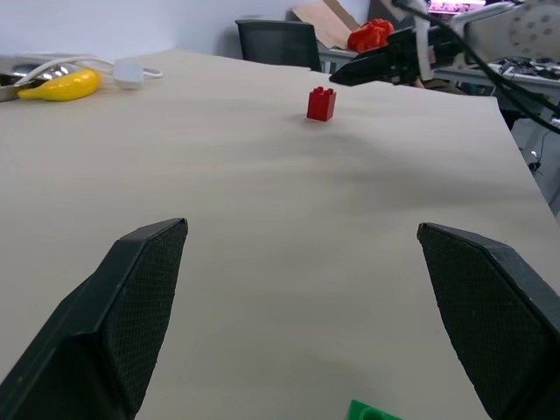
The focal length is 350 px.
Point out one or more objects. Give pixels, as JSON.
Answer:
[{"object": "dark chair", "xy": [277, 43]}]

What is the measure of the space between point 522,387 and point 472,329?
15 mm

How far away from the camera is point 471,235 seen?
8.2cm

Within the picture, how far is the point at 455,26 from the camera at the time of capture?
382mm

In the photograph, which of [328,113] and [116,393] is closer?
[116,393]

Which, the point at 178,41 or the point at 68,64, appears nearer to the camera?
the point at 68,64

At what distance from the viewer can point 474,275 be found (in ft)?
0.243

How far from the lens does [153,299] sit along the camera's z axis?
0.075 meters

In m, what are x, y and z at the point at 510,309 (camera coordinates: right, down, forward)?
(0.043, 0.018, 0.063)

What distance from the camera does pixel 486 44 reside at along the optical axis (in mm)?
380

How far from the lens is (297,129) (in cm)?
47.8

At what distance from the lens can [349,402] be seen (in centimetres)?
14.1

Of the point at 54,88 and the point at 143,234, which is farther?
the point at 54,88

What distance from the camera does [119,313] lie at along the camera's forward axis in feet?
0.199

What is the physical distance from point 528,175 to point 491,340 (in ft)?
1.399

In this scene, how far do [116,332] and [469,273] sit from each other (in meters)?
0.073

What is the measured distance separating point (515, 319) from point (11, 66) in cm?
66.0

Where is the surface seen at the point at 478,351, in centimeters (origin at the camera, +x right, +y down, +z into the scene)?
(4.2, 3.0, 7.2)
